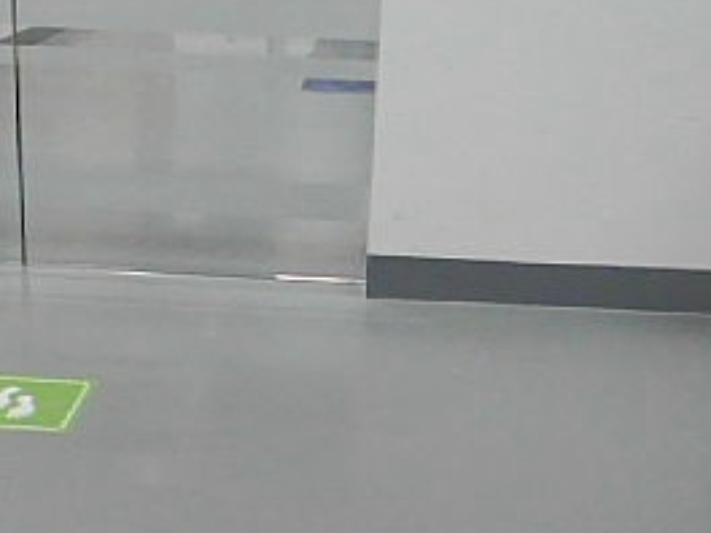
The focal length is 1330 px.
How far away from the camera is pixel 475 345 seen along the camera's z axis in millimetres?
3055

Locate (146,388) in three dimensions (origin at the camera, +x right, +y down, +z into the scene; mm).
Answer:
(-431, 254, 2703)

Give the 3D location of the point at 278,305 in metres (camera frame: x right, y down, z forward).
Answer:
(-0.192, 0.098, 3.290)

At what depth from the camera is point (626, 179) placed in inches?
130.93

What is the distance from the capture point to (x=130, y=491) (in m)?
2.243

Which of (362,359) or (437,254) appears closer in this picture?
(362,359)

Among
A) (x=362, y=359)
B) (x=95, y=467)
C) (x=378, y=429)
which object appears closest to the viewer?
(x=95, y=467)

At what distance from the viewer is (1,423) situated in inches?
97.96

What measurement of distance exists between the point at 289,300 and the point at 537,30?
0.890 meters

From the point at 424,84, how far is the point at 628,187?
568mm

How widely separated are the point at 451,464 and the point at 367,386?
1.340ft

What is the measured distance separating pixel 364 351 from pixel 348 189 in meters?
0.561

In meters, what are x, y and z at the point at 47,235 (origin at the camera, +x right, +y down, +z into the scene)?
(-0.807, -0.081, 3.440)

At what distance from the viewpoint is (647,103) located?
3.282 metres

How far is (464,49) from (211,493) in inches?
57.63

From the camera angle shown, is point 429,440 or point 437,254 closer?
point 429,440

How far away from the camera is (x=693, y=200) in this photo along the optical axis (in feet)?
10.937

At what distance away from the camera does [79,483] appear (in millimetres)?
2266

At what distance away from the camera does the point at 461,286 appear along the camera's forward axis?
3.396 m

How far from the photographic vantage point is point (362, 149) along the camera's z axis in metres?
3.359

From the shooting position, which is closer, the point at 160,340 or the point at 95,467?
the point at 95,467

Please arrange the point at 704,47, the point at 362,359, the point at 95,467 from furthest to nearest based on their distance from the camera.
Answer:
the point at 704,47, the point at 362,359, the point at 95,467

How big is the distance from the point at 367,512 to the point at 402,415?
441 millimetres
